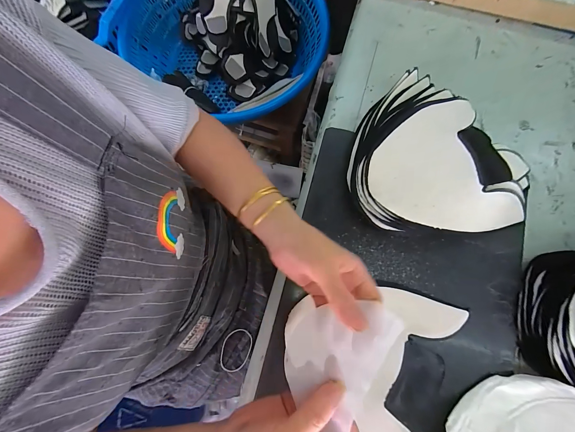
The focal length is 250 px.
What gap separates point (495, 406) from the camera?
292 mm

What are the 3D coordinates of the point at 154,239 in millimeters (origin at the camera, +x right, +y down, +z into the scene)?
(-112, 20, 212)

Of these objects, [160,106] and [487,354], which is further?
[487,354]

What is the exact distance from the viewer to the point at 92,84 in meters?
0.172

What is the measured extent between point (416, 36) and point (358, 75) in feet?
0.444

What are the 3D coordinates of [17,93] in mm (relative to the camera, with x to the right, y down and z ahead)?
(-146, -66, 135)

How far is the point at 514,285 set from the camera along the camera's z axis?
1.080 ft

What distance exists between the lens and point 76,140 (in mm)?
163

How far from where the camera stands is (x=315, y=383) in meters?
0.205

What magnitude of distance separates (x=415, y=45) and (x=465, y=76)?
10.2 cm

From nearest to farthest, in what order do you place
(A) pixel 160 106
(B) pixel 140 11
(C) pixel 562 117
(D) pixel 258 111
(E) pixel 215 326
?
(A) pixel 160 106
(E) pixel 215 326
(C) pixel 562 117
(D) pixel 258 111
(B) pixel 140 11

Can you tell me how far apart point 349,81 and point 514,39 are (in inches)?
12.44

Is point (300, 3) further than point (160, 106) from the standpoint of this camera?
Yes

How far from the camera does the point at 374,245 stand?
33.8cm

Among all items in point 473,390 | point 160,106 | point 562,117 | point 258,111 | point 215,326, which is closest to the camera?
point 160,106

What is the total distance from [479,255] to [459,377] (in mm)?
154

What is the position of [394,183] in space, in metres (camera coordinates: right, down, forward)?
(0.136, -0.041, 0.319)

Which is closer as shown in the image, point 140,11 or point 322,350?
point 322,350

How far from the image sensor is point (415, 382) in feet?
0.990

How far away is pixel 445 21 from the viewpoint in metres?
0.459

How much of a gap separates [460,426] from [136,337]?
35.5 cm

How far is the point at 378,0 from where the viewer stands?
1.530 feet

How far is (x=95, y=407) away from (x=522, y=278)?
0.484 meters
